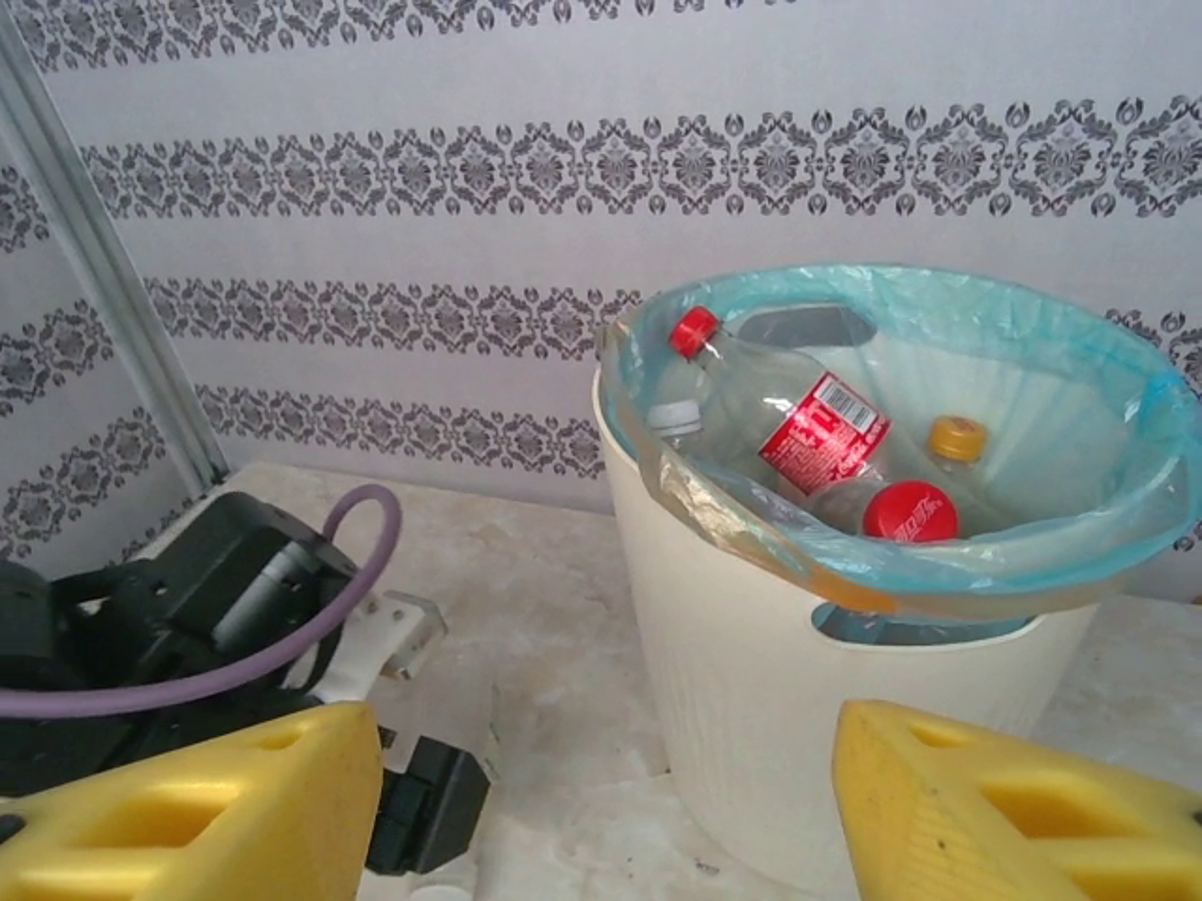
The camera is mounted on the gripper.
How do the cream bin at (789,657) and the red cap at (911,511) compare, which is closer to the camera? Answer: the red cap
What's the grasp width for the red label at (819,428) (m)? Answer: 0.050 m
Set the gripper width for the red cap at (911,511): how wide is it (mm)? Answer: 22 mm
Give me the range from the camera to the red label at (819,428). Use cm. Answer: 39.5 cm
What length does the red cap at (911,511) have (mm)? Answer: 32 mm
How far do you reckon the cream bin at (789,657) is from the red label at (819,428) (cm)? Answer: 13.8 cm
